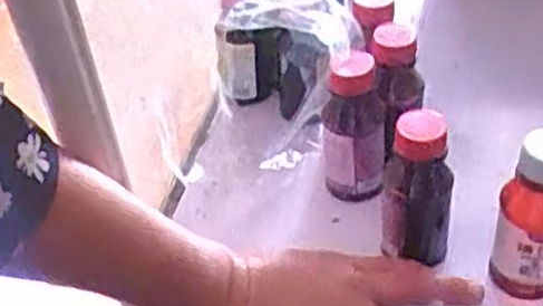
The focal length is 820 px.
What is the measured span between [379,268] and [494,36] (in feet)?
1.97

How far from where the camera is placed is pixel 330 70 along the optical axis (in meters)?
0.53

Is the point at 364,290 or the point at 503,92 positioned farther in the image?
the point at 503,92

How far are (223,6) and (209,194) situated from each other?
0.473 feet

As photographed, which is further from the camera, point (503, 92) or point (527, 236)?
point (503, 92)

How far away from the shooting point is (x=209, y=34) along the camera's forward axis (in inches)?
24.99

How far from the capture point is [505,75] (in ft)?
3.60

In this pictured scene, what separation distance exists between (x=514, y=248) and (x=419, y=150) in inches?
3.09

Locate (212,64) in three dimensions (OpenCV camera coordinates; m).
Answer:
(-0.045, -0.068, 0.628)

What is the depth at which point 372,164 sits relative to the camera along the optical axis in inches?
21.38

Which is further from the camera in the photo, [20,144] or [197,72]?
[197,72]

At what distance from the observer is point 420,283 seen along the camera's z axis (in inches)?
19.45

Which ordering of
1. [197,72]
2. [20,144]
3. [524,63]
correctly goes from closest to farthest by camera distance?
[20,144]
[197,72]
[524,63]

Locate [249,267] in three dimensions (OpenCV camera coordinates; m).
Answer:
(-0.013, 0.068, 0.483)

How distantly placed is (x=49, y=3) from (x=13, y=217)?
0.329 feet

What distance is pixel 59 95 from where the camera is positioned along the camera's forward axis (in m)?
0.42

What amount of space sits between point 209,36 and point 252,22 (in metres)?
0.09

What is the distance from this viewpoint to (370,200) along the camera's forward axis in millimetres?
550

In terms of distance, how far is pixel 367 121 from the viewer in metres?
0.56

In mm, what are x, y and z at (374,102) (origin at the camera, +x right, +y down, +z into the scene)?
(68, -34, 544)

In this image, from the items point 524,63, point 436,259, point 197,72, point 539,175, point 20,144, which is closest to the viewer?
point 20,144

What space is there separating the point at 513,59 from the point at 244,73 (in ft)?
1.70

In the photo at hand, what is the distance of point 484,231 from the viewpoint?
0.55 metres
